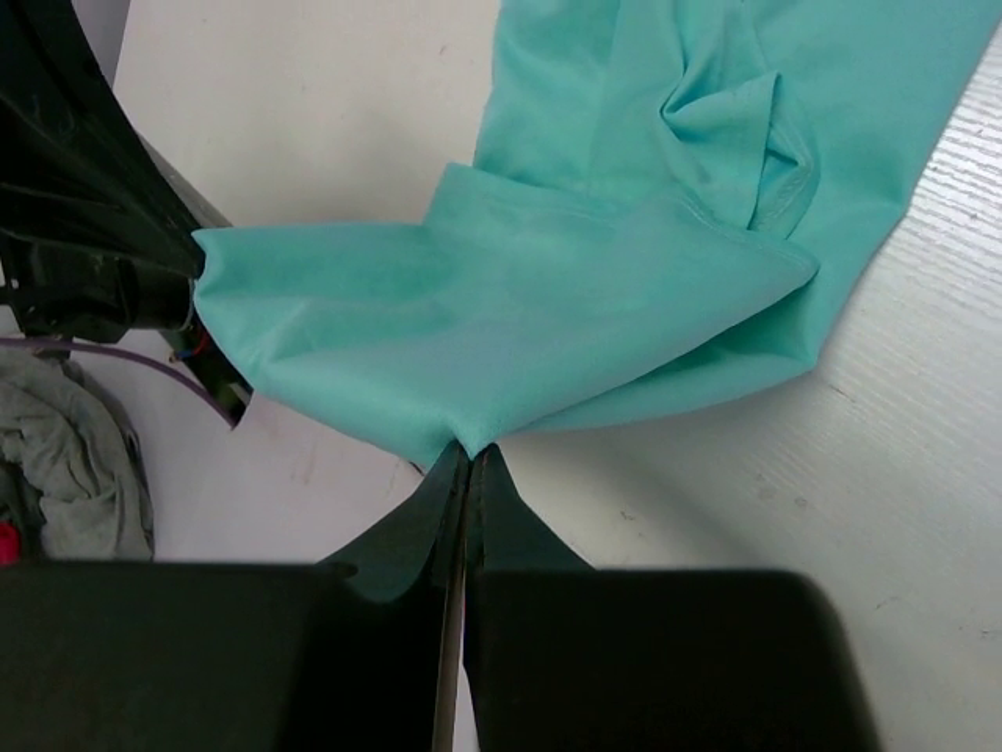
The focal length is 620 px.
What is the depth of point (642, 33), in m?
0.29
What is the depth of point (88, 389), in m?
0.76
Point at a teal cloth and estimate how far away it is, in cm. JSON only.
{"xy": [659, 231], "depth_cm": 27.9}
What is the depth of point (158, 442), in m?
0.65
